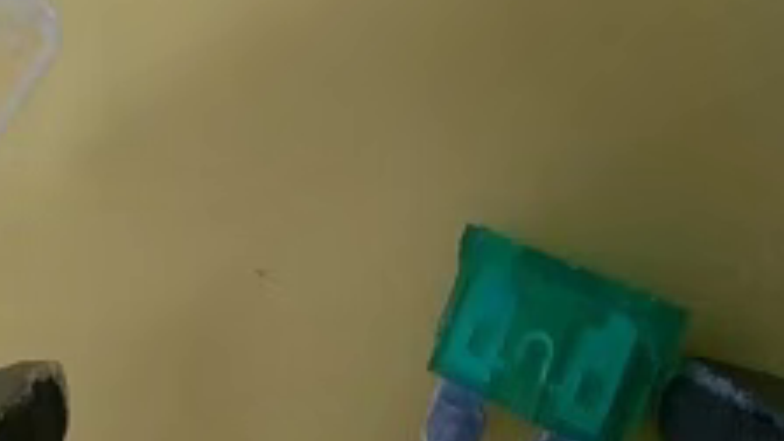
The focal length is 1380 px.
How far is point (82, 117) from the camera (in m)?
0.142
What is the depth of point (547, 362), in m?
0.099
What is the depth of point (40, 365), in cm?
9.2
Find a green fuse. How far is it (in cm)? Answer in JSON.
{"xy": [554, 344], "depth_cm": 9.9}
